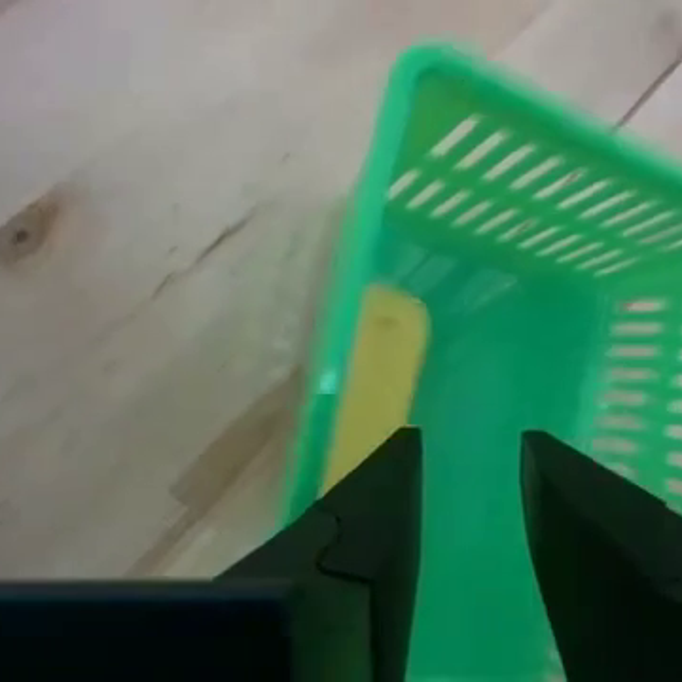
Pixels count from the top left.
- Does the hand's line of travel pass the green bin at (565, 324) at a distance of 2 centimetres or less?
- No
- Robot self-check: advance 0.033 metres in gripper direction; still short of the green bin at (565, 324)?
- Yes
